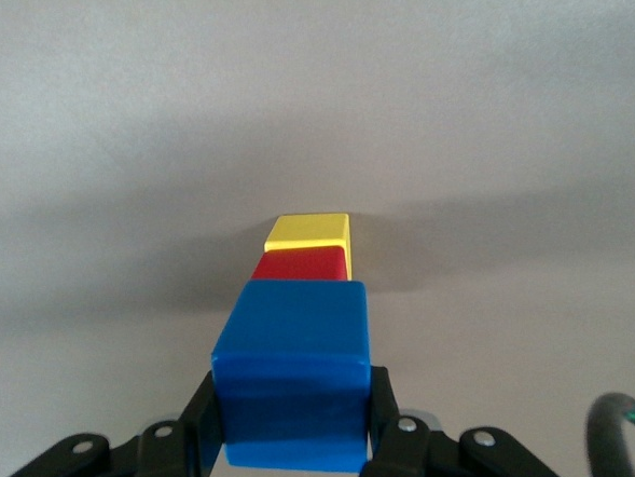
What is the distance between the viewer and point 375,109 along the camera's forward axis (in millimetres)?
262

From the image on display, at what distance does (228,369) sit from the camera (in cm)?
13.2

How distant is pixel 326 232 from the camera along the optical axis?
0.258 metres

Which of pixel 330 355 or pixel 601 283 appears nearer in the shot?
pixel 330 355

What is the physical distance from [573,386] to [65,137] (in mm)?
425

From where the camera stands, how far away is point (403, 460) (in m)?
0.097

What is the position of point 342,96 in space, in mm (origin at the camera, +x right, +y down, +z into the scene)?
(16, -89, 261)

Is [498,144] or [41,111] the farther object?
[41,111]

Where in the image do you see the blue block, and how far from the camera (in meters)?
(292, 362), 0.130 meters

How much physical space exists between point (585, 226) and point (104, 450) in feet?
0.975

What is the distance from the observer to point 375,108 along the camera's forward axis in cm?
26.2

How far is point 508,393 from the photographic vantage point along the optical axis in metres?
0.337

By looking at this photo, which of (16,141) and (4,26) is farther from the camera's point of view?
(16,141)

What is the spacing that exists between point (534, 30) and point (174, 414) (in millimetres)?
409

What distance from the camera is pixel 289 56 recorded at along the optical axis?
0.835ft

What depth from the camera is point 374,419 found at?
126mm

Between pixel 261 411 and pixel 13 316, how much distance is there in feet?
1.077

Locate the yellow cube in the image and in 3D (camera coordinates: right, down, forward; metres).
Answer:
(307, 230), at (-0.006, -0.005, 0.264)

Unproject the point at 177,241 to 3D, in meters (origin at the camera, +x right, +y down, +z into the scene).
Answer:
(-0.105, 0.002, 0.313)

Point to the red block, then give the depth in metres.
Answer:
(301,266), 0.228 metres
